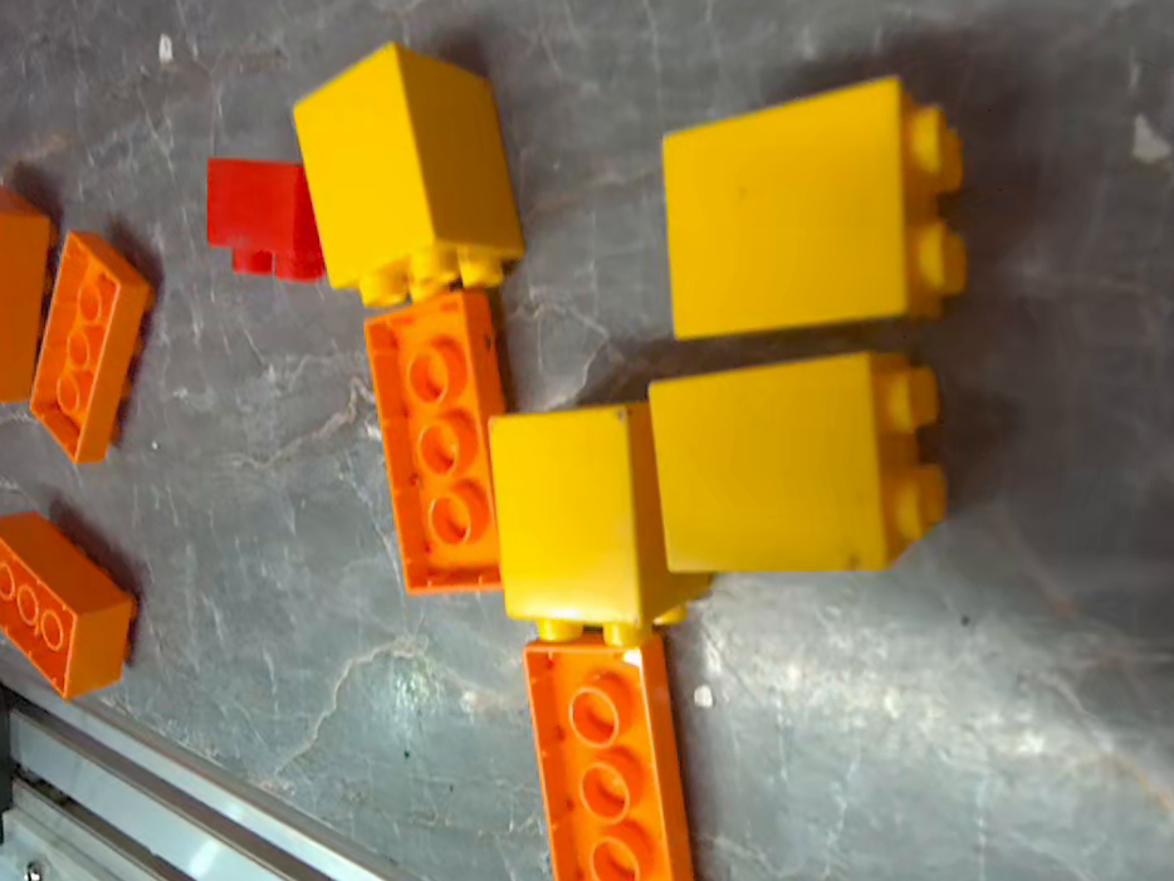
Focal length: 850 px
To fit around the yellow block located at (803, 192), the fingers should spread 42 millimeters.
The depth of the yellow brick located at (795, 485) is 137 millimeters.
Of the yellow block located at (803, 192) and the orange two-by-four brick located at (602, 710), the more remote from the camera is the orange two-by-four brick.
